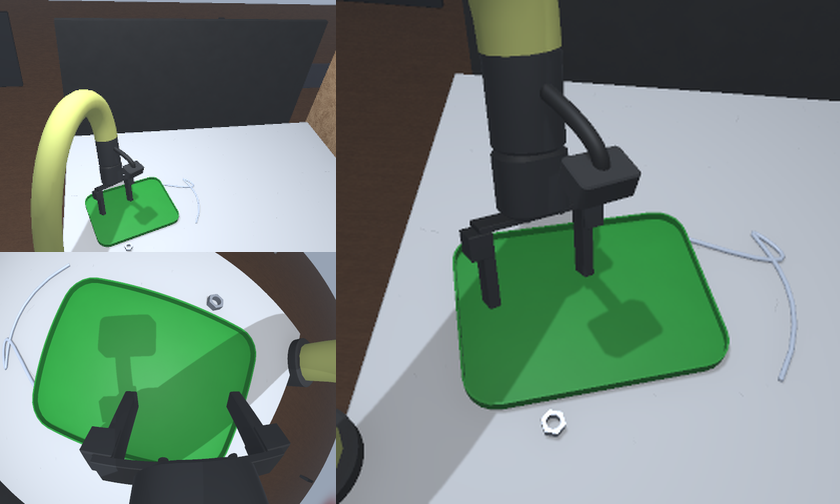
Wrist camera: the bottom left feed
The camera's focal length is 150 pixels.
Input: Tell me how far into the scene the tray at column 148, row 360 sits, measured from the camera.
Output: Looks like 16.2 cm.
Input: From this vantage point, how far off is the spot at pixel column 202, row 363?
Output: Maybe 17.1 cm.
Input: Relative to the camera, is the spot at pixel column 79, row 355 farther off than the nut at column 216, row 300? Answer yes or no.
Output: No.
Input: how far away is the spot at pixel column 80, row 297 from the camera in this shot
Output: Somewhere near 14.7 cm.
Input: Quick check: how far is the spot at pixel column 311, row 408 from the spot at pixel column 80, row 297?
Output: Straight line: 264.9 cm.
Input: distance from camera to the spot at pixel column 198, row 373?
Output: That's 17.1 cm.
